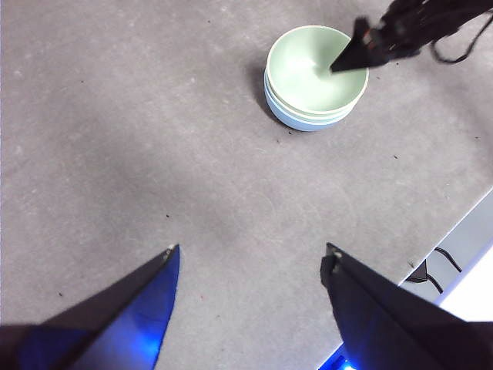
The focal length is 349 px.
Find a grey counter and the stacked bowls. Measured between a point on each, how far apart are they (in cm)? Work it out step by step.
Grey counter: pixel (139, 139), depth ≈ 49.5 cm
Stacked bowls: pixel (311, 80), depth ≈ 54.4 cm
Gap across the image ≈ 27.0 cm
Depth gap = 54.4 − 49.5 = 4.9 cm
Total distance = √(gap across the image² + depth gap²) = √(27.0² + 4.9²) = 27.4 cm
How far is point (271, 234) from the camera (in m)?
0.467
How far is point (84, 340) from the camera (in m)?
0.070
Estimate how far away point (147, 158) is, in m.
0.485
